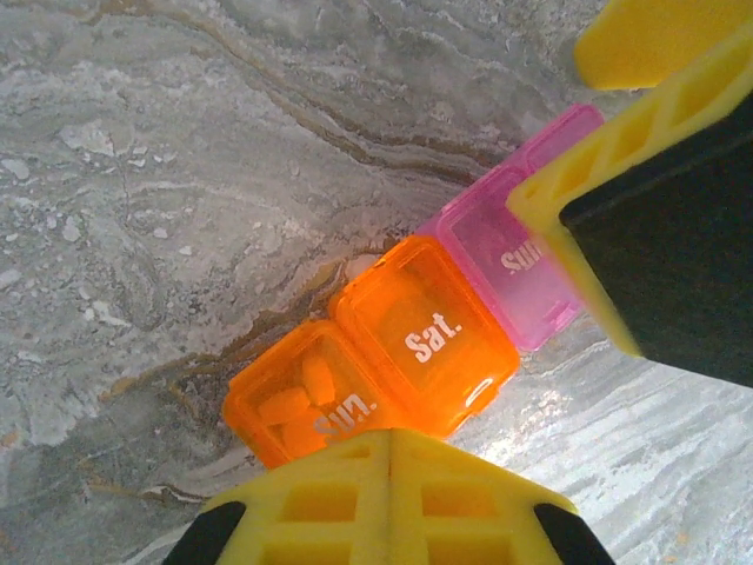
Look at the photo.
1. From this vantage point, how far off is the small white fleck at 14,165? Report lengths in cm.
10.0 centimetres
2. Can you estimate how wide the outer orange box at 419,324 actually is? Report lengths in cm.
2.8 centimetres
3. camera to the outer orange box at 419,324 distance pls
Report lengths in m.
0.100 metres
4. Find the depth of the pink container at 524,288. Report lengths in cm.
10.7 centimetres
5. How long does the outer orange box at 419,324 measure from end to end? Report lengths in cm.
4.0 centimetres
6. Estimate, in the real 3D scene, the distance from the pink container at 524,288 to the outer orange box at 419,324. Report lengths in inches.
1.1 inches
